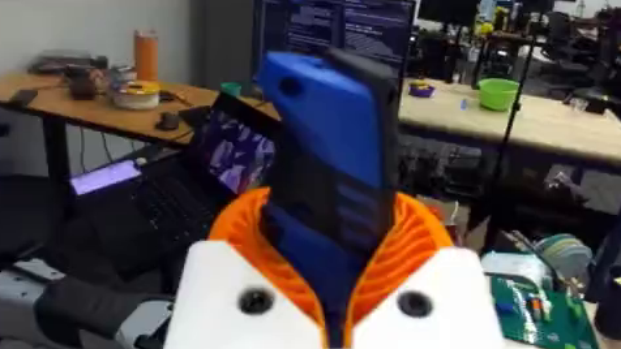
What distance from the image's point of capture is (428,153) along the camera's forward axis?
10.503 feet

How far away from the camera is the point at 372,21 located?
4.667 ft

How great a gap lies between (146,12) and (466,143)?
82.76 inches

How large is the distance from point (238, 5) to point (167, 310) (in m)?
3.139

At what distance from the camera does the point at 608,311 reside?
2.414ft

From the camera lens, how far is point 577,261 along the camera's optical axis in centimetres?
103.3

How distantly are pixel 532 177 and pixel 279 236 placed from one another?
2630 mm

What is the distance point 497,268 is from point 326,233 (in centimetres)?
86.4

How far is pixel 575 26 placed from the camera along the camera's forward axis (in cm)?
603.6

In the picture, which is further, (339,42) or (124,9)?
(124,9)

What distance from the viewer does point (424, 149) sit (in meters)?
3.286

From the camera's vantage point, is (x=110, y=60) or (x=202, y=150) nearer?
(x=202, y=150)

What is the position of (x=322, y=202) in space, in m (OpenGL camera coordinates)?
(0.004, -0.009, -0.160)

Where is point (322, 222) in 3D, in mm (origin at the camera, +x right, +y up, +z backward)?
(4, -16, -163)

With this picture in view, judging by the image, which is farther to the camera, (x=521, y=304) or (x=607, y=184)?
(x=607, y=184)

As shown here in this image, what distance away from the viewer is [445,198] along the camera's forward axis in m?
2.674

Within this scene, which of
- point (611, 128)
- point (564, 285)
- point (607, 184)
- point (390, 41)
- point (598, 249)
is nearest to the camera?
point (564, 285)

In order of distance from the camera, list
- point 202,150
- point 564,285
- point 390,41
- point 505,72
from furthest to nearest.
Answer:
point 505,72
point 390,41
point 202,150
point 564,285

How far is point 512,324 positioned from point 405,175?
6.756ft

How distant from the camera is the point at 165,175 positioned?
1085 millimetres

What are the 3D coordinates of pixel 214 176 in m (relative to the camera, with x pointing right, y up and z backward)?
(-0.207, -0.004, -1.037)

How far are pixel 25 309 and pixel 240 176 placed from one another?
1.882 ft

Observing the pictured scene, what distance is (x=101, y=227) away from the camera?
944 mm
